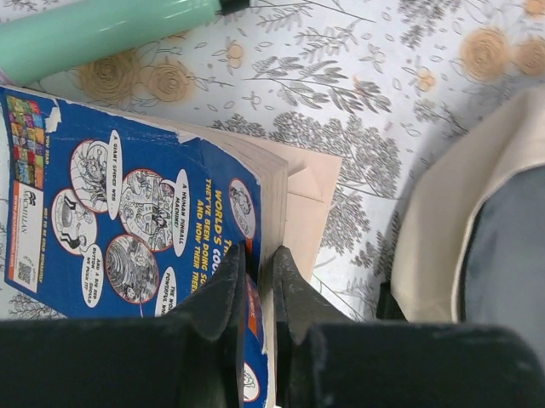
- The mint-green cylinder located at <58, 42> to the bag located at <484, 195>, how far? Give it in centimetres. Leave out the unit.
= 27.0
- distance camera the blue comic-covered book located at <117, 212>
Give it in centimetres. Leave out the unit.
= 19.0
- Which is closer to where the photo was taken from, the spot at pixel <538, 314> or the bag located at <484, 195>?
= bag located at <484, 195>
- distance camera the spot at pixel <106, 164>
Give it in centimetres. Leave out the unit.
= 18.7
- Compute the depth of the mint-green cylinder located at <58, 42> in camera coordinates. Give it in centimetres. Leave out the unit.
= 21.3
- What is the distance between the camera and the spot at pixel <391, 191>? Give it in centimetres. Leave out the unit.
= 28.7
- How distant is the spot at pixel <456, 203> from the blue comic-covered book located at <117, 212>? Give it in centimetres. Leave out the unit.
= 22.2
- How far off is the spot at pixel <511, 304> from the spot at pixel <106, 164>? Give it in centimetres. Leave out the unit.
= 30.7
